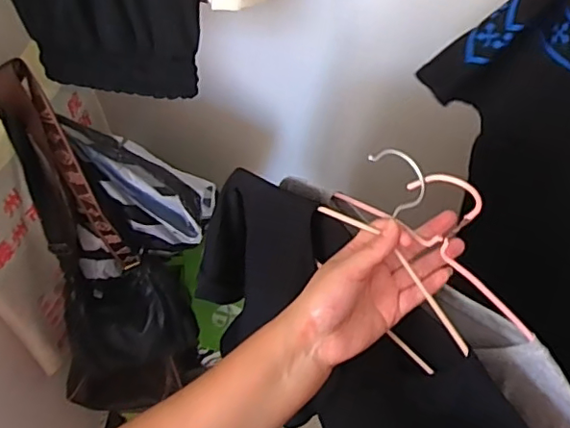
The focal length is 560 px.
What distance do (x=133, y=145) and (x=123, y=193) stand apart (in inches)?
2.88

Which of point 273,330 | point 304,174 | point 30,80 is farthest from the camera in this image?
point 304,174

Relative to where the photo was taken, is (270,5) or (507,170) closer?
(507,170)

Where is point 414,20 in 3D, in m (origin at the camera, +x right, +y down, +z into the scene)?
(0.188, -0.280, 0.795)

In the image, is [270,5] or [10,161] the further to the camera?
[270,5]

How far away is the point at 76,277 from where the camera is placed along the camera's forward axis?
898 mm

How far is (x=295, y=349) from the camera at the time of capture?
444mm

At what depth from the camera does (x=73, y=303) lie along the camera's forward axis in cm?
91.1

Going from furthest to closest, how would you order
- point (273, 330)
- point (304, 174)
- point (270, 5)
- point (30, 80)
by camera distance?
point (304, 174) > point (270, 5) > point (30, 80) > point (273, 330)

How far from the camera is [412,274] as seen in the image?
1.548 feet

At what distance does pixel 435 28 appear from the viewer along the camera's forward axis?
31.54 inches

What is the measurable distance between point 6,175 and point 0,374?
1.140 feet

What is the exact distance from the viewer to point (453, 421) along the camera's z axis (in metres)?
0.673

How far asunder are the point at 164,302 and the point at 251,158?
0.347 m

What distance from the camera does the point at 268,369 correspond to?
44.3 cm

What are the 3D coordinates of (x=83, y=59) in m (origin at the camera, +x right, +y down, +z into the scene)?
(-0.221, -0.169, 0.604)

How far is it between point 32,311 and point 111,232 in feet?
0.555

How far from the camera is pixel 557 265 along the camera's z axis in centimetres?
63.8

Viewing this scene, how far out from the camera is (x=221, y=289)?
29.82 inches

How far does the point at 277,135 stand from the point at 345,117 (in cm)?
16.4

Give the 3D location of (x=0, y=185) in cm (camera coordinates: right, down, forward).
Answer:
(-36.9, -3.8, 72.4)

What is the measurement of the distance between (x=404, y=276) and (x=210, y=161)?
73.5cm

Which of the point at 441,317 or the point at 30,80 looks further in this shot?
the point at 30,80
